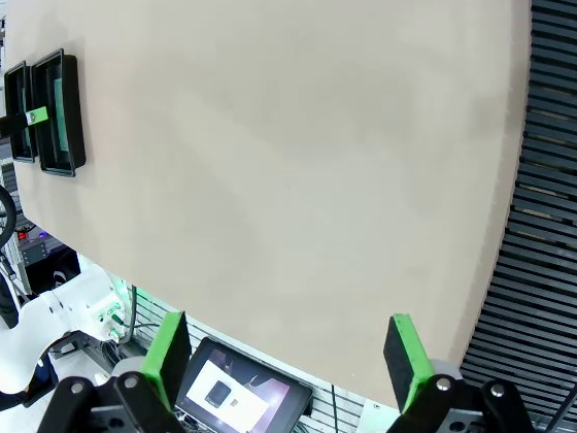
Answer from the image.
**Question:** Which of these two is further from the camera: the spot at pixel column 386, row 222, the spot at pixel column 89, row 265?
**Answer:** The spot at pixel column 89, row 265.

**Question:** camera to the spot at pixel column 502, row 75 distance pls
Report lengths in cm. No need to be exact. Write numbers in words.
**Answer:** Twenty centimetres.

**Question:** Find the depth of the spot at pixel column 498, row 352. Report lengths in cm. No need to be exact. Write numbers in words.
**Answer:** Twenty-four centimetres.

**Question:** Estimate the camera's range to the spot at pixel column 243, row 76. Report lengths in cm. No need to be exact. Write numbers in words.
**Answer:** Thirty-one centimetres.

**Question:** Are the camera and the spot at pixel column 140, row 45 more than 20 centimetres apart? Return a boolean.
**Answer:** True

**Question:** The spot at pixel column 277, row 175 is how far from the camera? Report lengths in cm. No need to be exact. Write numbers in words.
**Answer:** Thirty-two centimetres.

